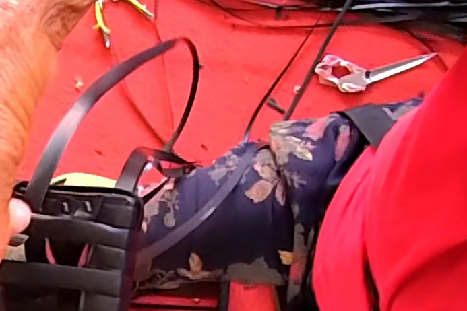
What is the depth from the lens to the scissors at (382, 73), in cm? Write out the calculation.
Edge pixels: (322, 58), (434, 57)
True span parallel to the image plane: about 20.2 cm
Span in pixels = sqrt((434 - 322)^2 + (58 - 57)^2) = 112 px
Focal length: about 520 px
Distance = focal length * true span / span in pixels = 520 * 20.2 / 112 = 93.8 cm
